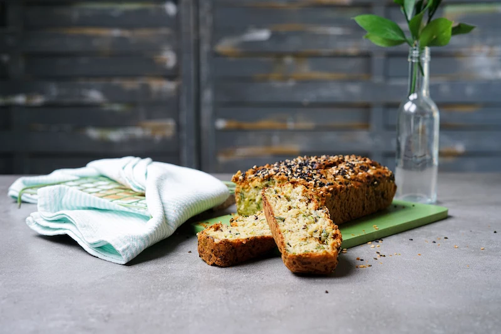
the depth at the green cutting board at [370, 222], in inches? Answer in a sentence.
Relative to the camera, the green cutting board at [370, 222] sits at a depth of 42.6 in.
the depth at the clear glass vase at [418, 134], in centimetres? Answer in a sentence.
From the lens, the clear glass vase at [418, 134] is about 120.4 cm away.
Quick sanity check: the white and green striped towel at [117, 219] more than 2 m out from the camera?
no
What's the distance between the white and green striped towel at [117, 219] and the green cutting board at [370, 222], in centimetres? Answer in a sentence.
The 3D distance between the white and green striped towel at [117, 219] and the green cutting board at [370, 222] comes to 33.5 cm.
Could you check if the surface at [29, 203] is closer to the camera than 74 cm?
no
